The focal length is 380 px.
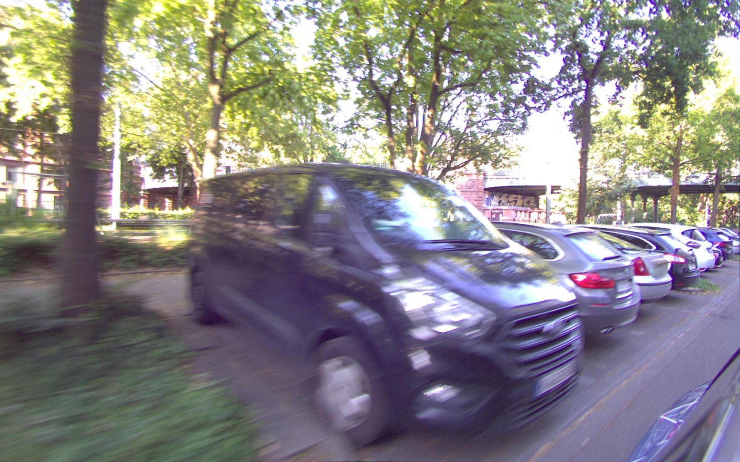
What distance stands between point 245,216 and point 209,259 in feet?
3.64

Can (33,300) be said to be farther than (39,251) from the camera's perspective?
No

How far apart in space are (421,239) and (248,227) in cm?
200

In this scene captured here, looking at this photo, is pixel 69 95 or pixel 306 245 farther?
pixel 69 95

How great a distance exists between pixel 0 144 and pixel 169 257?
3633cm

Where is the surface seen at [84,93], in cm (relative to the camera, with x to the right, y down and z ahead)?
(-256, -117, 350)

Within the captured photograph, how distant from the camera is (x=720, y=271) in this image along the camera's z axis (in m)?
12.5

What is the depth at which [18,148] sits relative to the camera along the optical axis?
33405 mm

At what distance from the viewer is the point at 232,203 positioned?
4.21m

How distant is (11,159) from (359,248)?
52003 mm

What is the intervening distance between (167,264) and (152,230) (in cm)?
110

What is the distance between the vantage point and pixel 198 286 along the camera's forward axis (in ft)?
16.6

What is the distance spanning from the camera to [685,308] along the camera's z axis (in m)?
6.98

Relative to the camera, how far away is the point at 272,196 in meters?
3.54

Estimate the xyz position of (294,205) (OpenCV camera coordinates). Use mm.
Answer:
(-674, -190, 3639)

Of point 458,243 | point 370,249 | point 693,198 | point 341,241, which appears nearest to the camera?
point 370,249

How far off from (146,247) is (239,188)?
6060mm

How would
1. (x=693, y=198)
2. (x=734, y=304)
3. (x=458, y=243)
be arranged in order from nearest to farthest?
(x=458, y=243)
(x=734, y=304)
(x=693, y=198)

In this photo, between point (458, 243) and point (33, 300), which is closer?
point (458, 243)

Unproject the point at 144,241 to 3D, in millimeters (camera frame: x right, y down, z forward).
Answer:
(-5813, 393, 10086)

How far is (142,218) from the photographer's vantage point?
1359cm

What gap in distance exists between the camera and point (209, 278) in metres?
4.67

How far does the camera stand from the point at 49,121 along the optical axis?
100 ft
